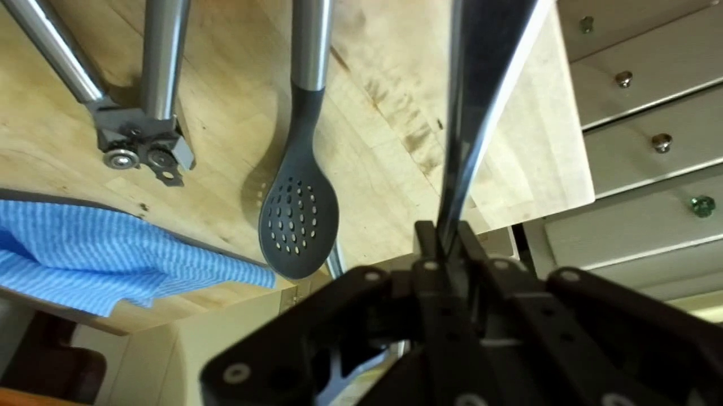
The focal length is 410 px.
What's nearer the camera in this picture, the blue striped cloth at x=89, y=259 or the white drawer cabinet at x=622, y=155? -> blue striped cloth
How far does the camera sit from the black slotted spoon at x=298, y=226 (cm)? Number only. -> 35.2
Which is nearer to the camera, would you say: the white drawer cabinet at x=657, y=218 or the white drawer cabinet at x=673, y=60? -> white drawer cabinet at x=657, y=218
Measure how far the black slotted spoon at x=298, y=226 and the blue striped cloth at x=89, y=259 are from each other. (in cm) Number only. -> 19.8
